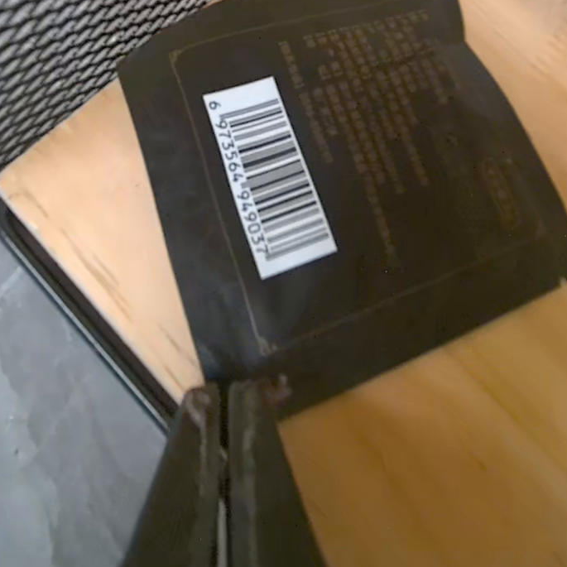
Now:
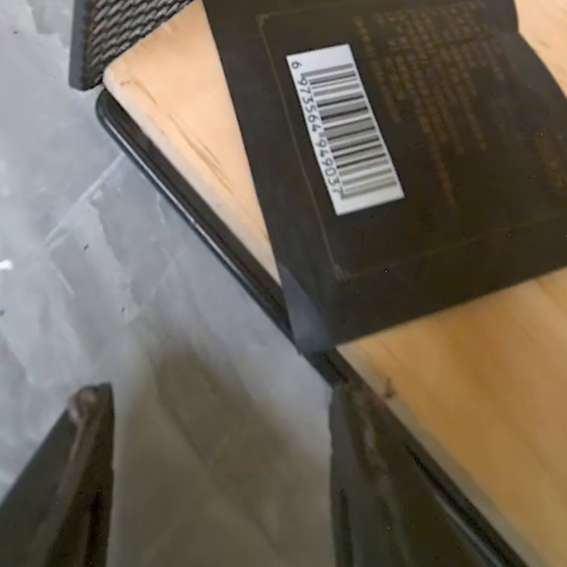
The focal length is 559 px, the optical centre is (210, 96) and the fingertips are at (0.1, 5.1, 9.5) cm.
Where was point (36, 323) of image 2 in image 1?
out of view
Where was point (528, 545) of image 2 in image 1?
out of view
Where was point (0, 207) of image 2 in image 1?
out of view
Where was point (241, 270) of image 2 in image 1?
[148, 397]
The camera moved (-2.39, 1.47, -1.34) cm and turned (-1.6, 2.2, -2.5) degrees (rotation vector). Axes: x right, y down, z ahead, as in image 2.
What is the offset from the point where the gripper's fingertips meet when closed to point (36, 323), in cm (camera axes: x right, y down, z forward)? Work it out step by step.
Same point in image 1: out of view, so can't triangulate
Depth ≈ 11.0 cm
Right of the camera ≈ -3.4 cm
Down from the camera ≈ 4.2 cm
From the fingertips = (right, down, depth) - fingertips = (-3.4, 4.2, 11.0) - (0.1, 5.1, 9.5) = (-3.5, -0.9, 1.5) cm
Between the fingers? no
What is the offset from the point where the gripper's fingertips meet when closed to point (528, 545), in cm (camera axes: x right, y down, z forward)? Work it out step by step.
Same point in image 1: out of view, so can't triangulate
Depth ≈ 10.3 cm
Right of the camera ≈ 5.8 cm
Down from the camera ≈ 7.7 cm
From the fingertips = (right, down, depth) - fingertips = (5.8, 7.7, 10.3) - (0.1, 5.1, 9.5) = (5.7, 2.6, 0.8) cm
Between the fingers? no
